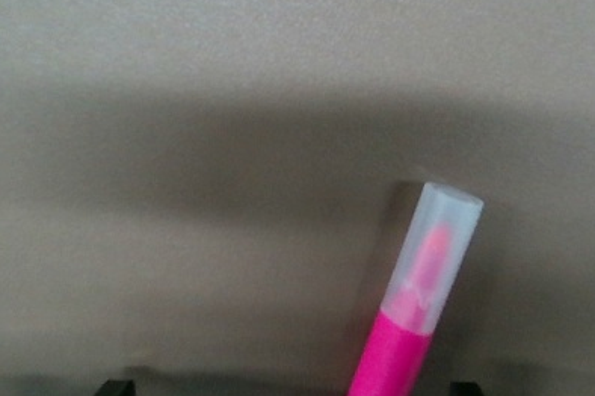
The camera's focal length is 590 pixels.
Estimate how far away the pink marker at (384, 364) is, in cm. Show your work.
Physical size ≈ 1.4 cm
Edges: (362, 356), (416, 376)
Size in pixels = sqrt((416 - 362)^2 + (376 - 356)^2) = 58 px
Depth = focal length * physical size / size in pixels = 590 * 1.4 / 58 = 14.2 cm
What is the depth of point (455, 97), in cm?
13.9
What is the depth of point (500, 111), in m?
0.14
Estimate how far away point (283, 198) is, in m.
0.14
